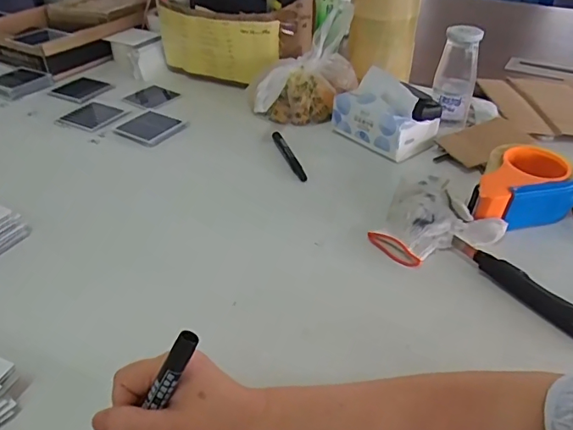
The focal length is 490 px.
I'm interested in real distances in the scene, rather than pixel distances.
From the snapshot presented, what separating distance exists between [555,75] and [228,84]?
2.176 feet

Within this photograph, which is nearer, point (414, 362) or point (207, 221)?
point (414, 362)

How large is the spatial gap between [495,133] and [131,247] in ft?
1.879

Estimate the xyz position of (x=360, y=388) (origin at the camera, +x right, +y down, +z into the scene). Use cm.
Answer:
(5.5, 12.8, 36.0)

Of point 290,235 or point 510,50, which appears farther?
point 510,50

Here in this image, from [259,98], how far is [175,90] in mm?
300

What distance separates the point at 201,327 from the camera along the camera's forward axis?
715 mm

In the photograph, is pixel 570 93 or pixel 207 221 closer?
pixel 207 221

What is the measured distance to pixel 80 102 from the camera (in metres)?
0.847

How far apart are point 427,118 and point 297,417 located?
1.617 feet

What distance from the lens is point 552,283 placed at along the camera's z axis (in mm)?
987

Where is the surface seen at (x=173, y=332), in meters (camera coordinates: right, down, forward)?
(-0.167, 0.173, 0.721)

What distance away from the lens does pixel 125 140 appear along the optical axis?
757mm

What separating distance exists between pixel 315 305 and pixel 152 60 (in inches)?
24.35

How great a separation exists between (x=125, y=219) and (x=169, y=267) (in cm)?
9.4

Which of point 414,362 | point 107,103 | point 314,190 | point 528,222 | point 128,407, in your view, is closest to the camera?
point 128,407

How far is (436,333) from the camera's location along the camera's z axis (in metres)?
0.517

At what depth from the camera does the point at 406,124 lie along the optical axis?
0.698 metres

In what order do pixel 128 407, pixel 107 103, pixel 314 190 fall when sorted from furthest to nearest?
pixel 107 103 → pixel 314 190 → pixel 128 407

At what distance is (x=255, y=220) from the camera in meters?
0.688

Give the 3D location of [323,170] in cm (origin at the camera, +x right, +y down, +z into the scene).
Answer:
(5.3, -6.4, 70.4)

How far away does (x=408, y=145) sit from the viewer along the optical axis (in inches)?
28.22

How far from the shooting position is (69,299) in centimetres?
70.7
